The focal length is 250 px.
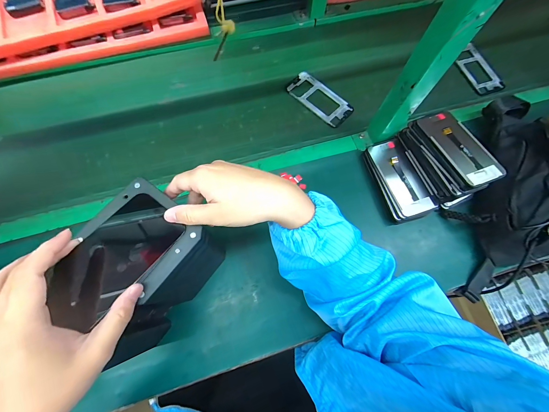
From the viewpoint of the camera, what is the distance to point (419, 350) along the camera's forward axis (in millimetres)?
259

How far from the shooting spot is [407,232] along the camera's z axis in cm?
47.0

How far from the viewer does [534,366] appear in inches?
8.79

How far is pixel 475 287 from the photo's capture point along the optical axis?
0.446 metres

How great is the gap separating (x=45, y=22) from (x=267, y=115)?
0.533 metres

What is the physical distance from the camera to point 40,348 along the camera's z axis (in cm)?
19.4

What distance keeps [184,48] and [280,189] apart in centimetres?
56.3

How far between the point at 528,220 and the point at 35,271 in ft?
2.088

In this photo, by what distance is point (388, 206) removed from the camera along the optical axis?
1.538 feet

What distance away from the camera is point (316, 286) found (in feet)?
1.099

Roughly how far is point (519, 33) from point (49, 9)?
4.043ft

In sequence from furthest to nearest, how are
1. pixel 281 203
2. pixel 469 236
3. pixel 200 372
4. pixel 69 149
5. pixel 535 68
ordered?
pixel 535 68 → pixel 69 149 → pixel 469 236 → pixel 200 372 → pixel 281 203

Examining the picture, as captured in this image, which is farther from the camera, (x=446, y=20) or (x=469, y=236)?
(x=469, y=236)

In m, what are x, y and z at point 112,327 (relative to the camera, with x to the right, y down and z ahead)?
(-0.146, 0.109, 0.224)

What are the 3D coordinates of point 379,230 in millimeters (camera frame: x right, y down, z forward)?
(201, 47, 476)

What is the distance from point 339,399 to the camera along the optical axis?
0.956ft

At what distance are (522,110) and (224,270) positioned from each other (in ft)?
2.198

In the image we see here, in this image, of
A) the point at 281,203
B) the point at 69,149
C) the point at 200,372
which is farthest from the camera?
the point at 69,149

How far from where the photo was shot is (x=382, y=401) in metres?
0.255

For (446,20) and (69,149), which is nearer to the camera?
(446,20)

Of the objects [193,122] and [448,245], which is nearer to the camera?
[448,245]

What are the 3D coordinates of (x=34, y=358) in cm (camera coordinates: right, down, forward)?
(-18.4, 11.6, 19.1)

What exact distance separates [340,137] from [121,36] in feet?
1.836
